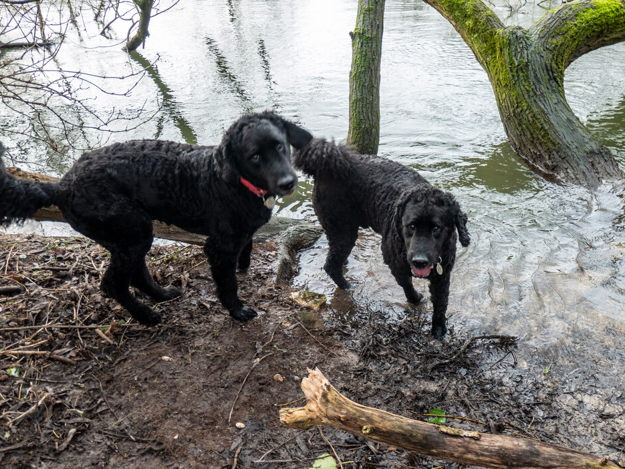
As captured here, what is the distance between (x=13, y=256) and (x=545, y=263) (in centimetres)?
578

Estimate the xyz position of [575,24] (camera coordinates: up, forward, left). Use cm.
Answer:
(351, 733, -441)

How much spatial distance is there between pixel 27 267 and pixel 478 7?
25.6 feet

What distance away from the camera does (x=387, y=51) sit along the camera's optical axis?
12.4 meters

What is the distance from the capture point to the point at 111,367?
10.8 ft

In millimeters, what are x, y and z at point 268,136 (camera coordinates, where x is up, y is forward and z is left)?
(776, 3405, 349)

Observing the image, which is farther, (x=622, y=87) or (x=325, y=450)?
(x=622, y=87)

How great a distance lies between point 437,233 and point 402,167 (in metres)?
1.06

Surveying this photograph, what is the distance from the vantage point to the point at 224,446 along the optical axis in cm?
280

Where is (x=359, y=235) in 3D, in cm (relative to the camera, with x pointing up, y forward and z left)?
(-2, 597, -65)

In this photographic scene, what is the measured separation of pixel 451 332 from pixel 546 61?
537 centimetres

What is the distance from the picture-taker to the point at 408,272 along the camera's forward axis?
3972mm

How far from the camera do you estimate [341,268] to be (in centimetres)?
484

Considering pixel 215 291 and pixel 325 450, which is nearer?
pixel 325 450

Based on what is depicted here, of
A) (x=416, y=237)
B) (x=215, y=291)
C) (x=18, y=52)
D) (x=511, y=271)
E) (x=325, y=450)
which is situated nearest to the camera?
(x=325, y=450)

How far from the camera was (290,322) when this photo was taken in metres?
4.01

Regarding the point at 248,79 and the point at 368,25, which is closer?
the point at 368,25

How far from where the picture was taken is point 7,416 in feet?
8.97

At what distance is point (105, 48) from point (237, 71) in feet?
18.2

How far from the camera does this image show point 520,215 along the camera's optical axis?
6039 millimetres

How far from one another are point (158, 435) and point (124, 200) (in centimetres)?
176

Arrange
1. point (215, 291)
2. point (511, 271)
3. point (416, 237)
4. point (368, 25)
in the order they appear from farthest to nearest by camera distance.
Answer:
point (368, 25), point (511, 271), point (215, 291), point (416, 237)

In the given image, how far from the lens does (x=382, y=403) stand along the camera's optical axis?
10.6ft
